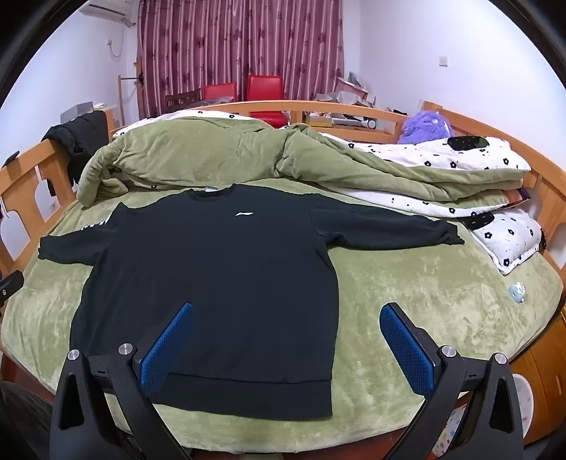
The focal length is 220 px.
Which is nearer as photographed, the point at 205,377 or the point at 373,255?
the point at 205,377

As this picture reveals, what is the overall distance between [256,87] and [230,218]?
1913 mm

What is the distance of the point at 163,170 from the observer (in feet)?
2.261

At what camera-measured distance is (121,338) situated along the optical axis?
10.63 inches

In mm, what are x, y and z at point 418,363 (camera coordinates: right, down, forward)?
(49, 46, 62)

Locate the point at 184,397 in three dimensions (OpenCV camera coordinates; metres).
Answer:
(-0.144, 0.219, 0.222)

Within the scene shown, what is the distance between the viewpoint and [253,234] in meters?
0.509

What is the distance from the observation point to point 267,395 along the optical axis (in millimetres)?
238

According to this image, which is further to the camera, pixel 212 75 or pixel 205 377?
pixel 212 75

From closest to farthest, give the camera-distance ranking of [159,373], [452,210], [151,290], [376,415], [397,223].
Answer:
[159,373], [376,415], [151,290], [397,223], [452,210]

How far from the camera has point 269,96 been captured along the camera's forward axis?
5.982 ft

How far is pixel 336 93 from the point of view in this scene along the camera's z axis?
169.9 cm

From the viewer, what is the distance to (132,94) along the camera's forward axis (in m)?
1.675

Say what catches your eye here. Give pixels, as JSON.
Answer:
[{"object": "small pale toy", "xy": [517, 291]}, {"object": "flowered pillow", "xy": [509, 240]}]

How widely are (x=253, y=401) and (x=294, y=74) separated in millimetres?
2629

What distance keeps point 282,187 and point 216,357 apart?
0.564m

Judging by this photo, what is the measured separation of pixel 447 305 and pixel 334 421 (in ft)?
1.038

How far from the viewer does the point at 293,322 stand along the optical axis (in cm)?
32.6
